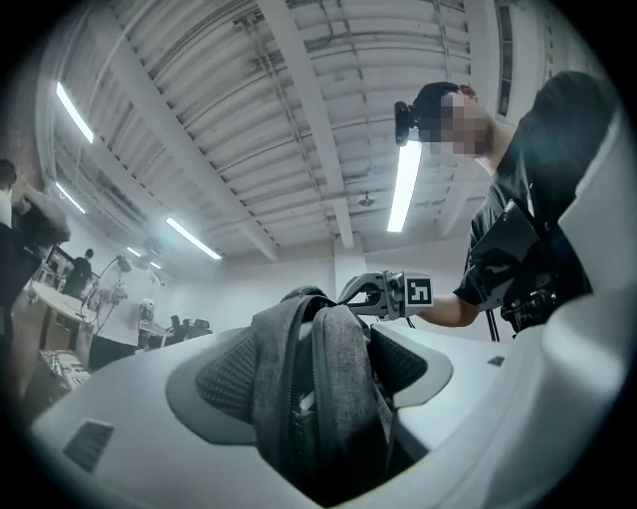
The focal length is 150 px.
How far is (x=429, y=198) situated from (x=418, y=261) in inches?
44.56

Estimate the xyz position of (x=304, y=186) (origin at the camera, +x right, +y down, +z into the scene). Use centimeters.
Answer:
(-16.0, -91.2, 206.8)

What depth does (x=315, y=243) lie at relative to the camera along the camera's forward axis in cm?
321.9

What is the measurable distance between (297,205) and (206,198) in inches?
61.64

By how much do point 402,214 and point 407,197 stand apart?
25.6 cm

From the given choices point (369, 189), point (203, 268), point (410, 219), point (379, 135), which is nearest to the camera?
point (379, 135)

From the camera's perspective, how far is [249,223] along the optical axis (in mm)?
2451

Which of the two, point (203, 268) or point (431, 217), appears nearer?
point (431, 217)

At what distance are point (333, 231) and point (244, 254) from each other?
7.557 ft

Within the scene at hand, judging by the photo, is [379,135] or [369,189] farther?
[369,189]

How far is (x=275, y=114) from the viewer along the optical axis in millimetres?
1248

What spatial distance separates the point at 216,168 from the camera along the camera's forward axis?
1.731 meters

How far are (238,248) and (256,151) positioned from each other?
2.464 metres

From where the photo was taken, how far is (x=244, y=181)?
6.429 ft

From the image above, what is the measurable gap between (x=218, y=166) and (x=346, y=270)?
8.374 feet

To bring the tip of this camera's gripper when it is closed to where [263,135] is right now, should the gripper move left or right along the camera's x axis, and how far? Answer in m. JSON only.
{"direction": "left", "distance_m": 0.605}

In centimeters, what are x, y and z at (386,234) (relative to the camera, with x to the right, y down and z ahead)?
(143.8, -31.2, 285.3)

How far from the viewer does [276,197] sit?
2.225 m

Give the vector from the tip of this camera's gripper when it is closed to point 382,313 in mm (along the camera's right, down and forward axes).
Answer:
(132, 81, 174)

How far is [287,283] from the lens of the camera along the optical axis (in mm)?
2913

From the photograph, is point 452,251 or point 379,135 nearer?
point 379,135

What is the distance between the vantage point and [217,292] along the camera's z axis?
3.189 m

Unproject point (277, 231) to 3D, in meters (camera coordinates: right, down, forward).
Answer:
(-0.756, -0.368, 2.930)

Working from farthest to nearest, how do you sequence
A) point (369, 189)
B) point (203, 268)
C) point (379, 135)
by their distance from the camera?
point (203, 268) > point (369, 189) > point (379, 135)

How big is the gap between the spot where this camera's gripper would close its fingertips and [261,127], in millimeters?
1986

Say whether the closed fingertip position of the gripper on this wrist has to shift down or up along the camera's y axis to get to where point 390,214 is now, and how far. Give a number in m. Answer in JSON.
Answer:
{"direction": "up", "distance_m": 0.480}

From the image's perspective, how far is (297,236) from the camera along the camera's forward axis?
305.6cm
